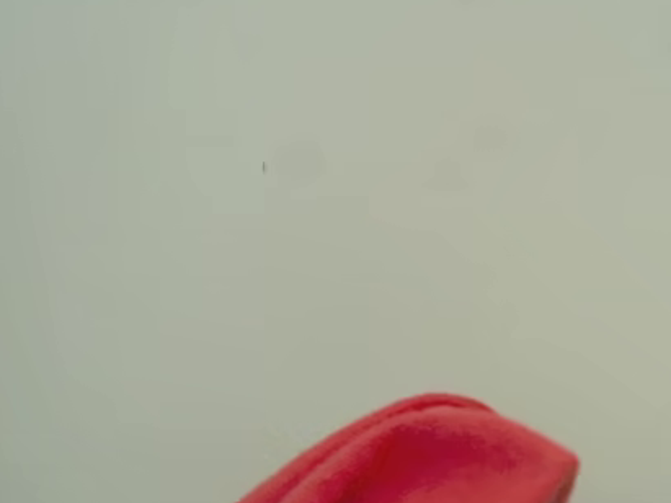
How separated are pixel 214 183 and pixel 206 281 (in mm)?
80

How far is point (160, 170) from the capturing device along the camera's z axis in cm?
71.1

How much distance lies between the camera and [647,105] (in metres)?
0.635

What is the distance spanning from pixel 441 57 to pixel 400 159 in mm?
82

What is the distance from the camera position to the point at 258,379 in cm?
70.8

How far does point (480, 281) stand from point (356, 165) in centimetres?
13.6

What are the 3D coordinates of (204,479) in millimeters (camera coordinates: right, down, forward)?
(-120, 204, 724)

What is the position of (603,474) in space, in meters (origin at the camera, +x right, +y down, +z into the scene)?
(0.233, 0.189, 0.652)

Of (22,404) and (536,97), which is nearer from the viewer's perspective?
(536,97)

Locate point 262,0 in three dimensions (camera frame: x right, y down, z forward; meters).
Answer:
(-0.052, -0.188, 0.686)

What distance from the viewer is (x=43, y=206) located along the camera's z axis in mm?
731

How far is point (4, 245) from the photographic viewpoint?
0.740 m

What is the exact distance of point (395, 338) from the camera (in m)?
0.684

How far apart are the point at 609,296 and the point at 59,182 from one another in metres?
0.465

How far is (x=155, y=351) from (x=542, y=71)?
398 millimetres

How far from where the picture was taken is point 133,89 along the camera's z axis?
710mm

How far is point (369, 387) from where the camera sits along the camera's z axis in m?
0.690

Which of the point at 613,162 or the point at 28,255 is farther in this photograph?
the point at 28,255

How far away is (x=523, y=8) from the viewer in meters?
0.649

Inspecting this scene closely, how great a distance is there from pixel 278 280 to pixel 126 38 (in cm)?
21.7
